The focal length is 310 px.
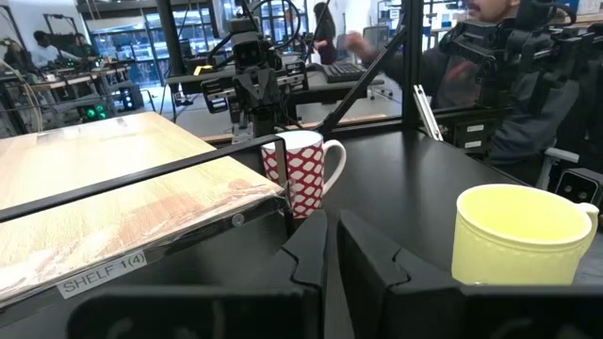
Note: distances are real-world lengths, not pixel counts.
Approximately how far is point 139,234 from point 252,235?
0.243 meters

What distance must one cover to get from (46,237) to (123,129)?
24.2cm

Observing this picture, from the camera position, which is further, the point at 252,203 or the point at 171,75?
the point at 171,75

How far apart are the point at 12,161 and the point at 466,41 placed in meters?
1.002

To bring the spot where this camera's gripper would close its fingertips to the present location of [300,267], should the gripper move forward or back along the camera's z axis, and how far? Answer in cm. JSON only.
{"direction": "back", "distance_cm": 4.5}

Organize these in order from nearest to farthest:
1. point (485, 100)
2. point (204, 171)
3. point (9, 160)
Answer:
point (204, 171) < point (9, 160) < point (485, 100)

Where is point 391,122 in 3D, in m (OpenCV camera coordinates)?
(0.217, -0.122, 0.753)

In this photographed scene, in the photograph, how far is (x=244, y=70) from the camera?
1.715 ft

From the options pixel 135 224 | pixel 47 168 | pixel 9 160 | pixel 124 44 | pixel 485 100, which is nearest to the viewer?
pixel 135 224

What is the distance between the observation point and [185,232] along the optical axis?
0.510ft

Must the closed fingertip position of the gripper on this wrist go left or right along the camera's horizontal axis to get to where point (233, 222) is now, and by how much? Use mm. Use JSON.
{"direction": "left", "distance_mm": 49}

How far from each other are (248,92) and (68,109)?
418.9 cm

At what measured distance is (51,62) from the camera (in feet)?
11.525

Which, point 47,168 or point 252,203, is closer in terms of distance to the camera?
point 252,203

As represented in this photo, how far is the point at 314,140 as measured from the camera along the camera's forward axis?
0.393m

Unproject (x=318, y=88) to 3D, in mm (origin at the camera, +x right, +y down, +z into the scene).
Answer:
(52, -287, 1050)

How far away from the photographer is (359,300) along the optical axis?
78mm

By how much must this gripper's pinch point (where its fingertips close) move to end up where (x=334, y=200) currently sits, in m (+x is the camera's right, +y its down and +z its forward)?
(0.035, 0.022, 0.346)

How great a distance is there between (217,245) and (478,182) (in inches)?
15.26

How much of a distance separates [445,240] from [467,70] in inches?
29.77

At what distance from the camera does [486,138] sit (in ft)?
2.576

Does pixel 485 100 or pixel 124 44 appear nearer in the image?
pixel 485 100

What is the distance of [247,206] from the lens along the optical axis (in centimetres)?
17.4

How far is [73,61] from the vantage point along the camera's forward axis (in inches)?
145.24

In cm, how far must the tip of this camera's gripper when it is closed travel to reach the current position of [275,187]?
8.3

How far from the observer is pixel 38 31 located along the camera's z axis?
342.9 centimetres

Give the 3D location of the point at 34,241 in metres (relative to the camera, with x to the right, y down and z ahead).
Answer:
(-0.137, 0.035, 0.153)
